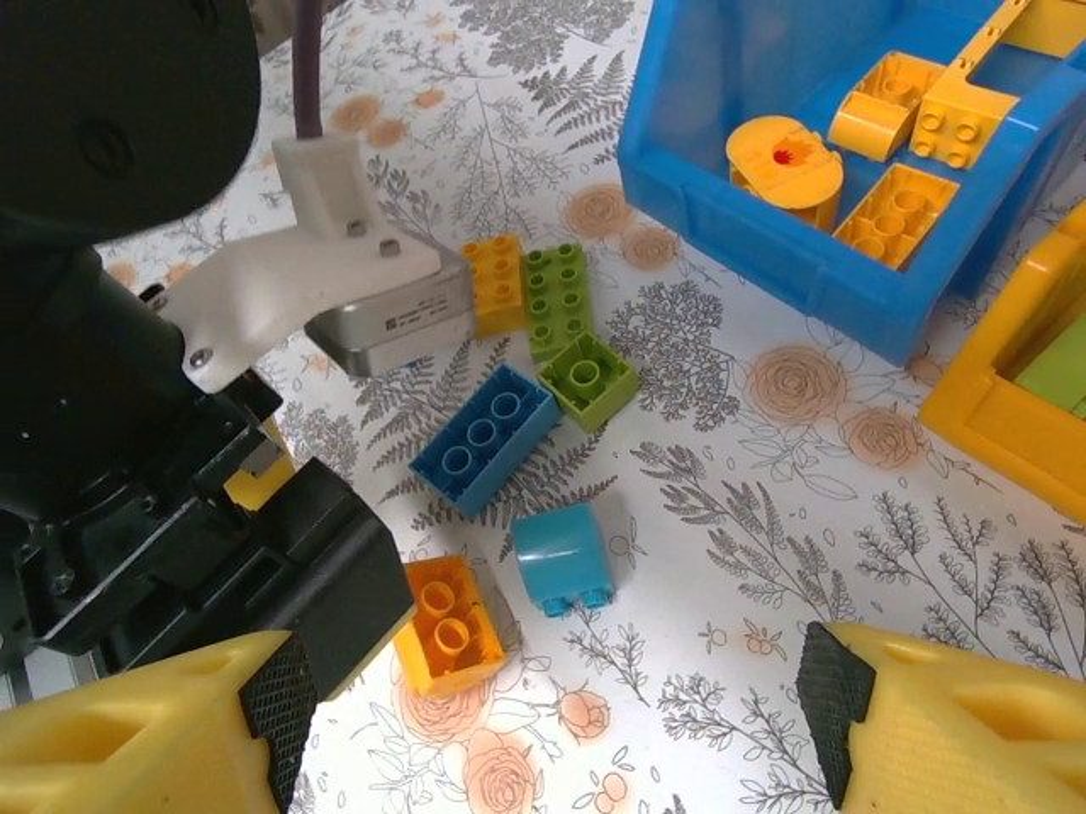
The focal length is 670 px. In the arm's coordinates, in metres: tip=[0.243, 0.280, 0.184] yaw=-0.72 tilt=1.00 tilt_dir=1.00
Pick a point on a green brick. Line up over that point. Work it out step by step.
Green brick: pixel (589, 380)
Where the gripper would land: (661, 747)
Gap right in the image ≈ -0.016 m
Gap up in the image ≈ 0.150 m
Image right, in the arm's axes = (cos(yaw), sin(yaw)) = (cos(-0.72), sin(-0.72)) = (0.752, -0.659)
Image up, in the arm's axes = (-sin(yaw), cos(yaw)) = (0.659, 0.752)
Move = gap right × image right + gap up × image up = -0.016 × (0.752, -0.659) + 0.150 × (0.659, 0.752) = (0.087, 0.123) m
New position = tip + move = (0.243, 0.280) + (0.087, 0.123) = (0.330, 0.403) m
Distance to move = √(0.087² + 0.123²) = 0.151 m
Lined up before the move (within 0.02 m)? 0.151 ≥ 0.02, so no
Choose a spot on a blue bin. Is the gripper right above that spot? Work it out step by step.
Blue bin: pixel (725, 63)
Where the gripper would land: (661, 747)
Gap right in the image ≈ 0.064 m
Gap up in the image ≈ 0.271 m
Image right, in the arm's axes = (cos(yaw), sin(yaw)) = (cos(-0.72), sin(-0.72)) = (0.752, -0.659)
Image up, in the arm's axes = (-sin(yaw), cos(yaw)) = (0.659, 0.752)
Move = gap right × image right + gap up × image up = 0.064 × (0.752, -0.659) + 0.271 × (0.659, 0.752) = (0.227, 0.162) m
New position = tip + move = (0.243, 0.280) + (0.227, 0.162) = (0.470, 0.442) m
Distance to move = √(0.227² + 0.162²) = 0.279 m
Lined up (within 0.02 m)? 0.279 ≥ 0.02, so no
